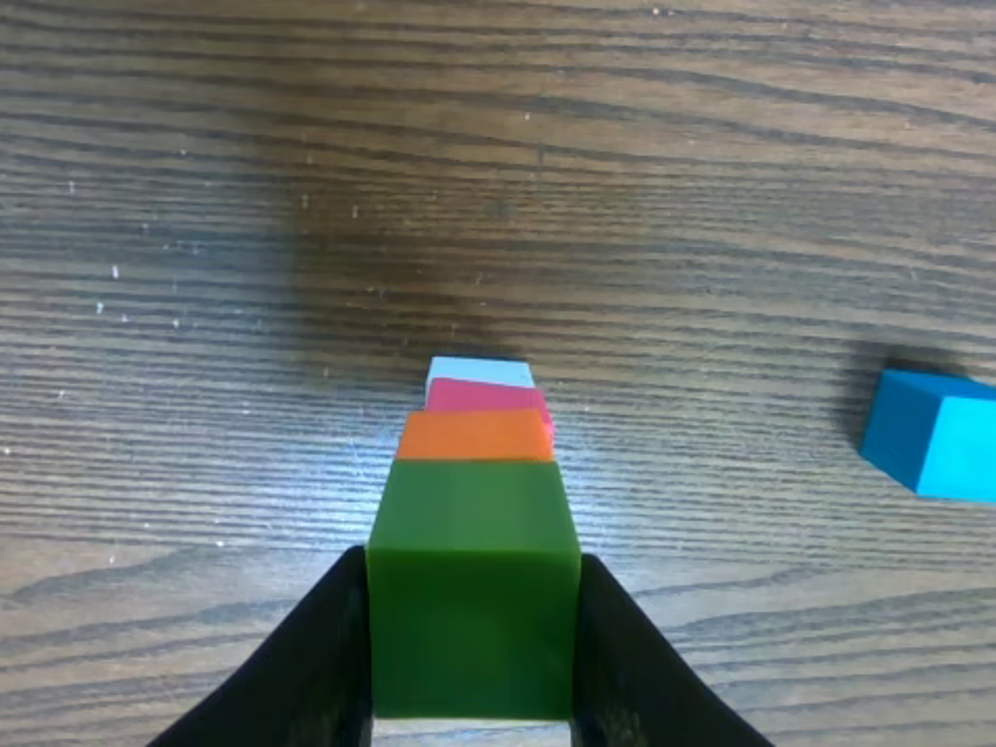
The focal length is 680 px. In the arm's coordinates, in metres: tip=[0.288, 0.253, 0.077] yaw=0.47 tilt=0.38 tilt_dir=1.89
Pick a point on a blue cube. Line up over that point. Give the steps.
Blue cube: at (953, 434)
Where the gripper would land: (474, 581)
Offset right in the image ≈ 0.114 m
Offset up in the image ≈ -0.002 m
Image right, in the arm's axes = (cos(yaw), sin(yaw)) = (cos(0.47), sin(0.47)) = (0.892, 0.453)
Image up, in the arm's axes = (-sin(yaw), cos(yaw)) = (-0.453, 0.892)
Move = offset right × image right + offset up × image up = 0.114 × (0.892, 0.453) + (-0.002) × (-0.453, 0.892) = (0.103, 0.050) m
Target = tip + move = (0.288, 0.253) + (0.103, 0.050) = (0.391, 0.303) m
Length of the move = √(0.103² + 0.050²) = 0.114 m
Lined up to begin with (within 0.02 m)? 0.114 ≥ 0.02, so no
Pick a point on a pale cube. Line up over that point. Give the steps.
Pale cube: at (484, 372)
Where the gripper would land: (474, 581)
Offset right in the image ≈ 0.001 m
Offset up in the image ≈ 0.014 m
Image right, in the arm's axes = (cos(yaw), sin(yaw)) = (cos(0.47), sin(0.47)) = (0.892, 0.453)
Image up, in the arm's axes = (-sin(yaw), cos(yaw)) = (-0.453, 0.892)
Move = offset right × image right + offset up × image up = 0.001 × (0.892, 0.453) + 0.014 × (-0.453, 0.892) = (-0.005, 0.013) m
Target = tip + move = (0.288, 0.253) + (-0.005, 0.013) = (0.283, 0.266) m
Length of the move = √((-0.005)² + 0.013²) = 0.014 m
Lined up to begin with (within 0.02 m)? 0.014 < 0.02, so yes
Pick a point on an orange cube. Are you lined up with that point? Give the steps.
Orange cube: at (474, 434)
Where the gripper would land: (474, 581)
Offset right in the image ≈ 0.000 m
Offset up in the image ≈ 0.013 m
Image right, in the arm's axes = (cos(yaw), sin(yaw)) = (cos(0.47), sin(0.47)) = (0.892, 0.453)
Image up, in the arm's axes = (-sin(yaw), cos(yaw)) = (-0.453, 0.892)
Move = offset right × image right + offset up × image up = 0.000 × (0.892, 0.453) + 0.013 × (-0.453, 0.892) = (-0.006, 0.012) m
Target = tip + move = (0.288, 0.253) + (-0.006, 0.012) = (0.282, 0.265) m
Length of the move = √((-0.006)² + 0.012²) = 0.013 m
Lined up (within 0.02 m)? 0.013 < 0.02, so yes
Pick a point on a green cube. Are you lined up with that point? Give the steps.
Green cube: at (474, 544)
Where the gripper would land: (474, 581)
Offset right in the image ≈ 0.000 m
Offset up in the image ≈ 0.011 m
Image right, in the arm's axes = (cos(yaw), sin(yaw)) = (cos(0.47), sin(0.47)) = (0.892, 0.453)
Image up, in the arm's axes = (-sin(yaw), cos(yaw)) = (-0.453, 0.892)
Move = offset right × image right + offset up × image up = 0.000 × (0.892, 0.453) + 0.011 × (-0.453, 0.892) = (-0.005, 0.010) m
Target = tip + move = (0.288, 0.253) + (-0.005, 0.010) = (0.283, 0.263) m
Length of the move = √((-0.005)² + 0.010²) = 0.011 m
Lined up (within 0.02 m)? 0.011 < 0.02, so yes
